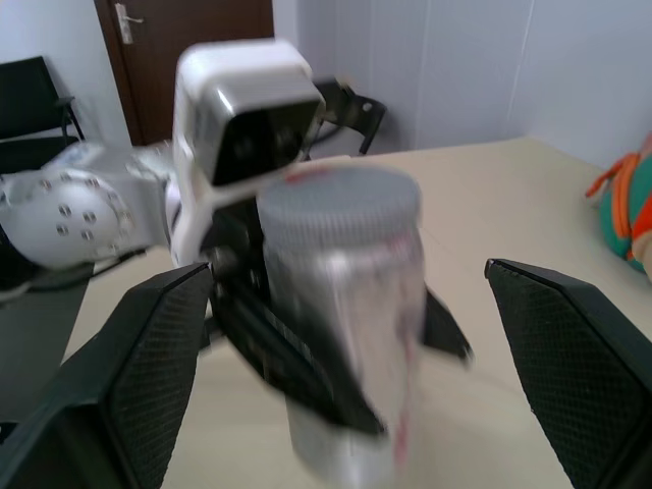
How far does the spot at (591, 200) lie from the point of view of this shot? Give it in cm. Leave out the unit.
57.0
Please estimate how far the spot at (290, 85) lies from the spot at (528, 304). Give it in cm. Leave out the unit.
9.9
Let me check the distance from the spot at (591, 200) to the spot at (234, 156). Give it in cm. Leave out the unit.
60.2
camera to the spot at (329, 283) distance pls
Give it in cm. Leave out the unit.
10.6
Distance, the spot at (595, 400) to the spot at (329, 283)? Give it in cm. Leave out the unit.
6.1
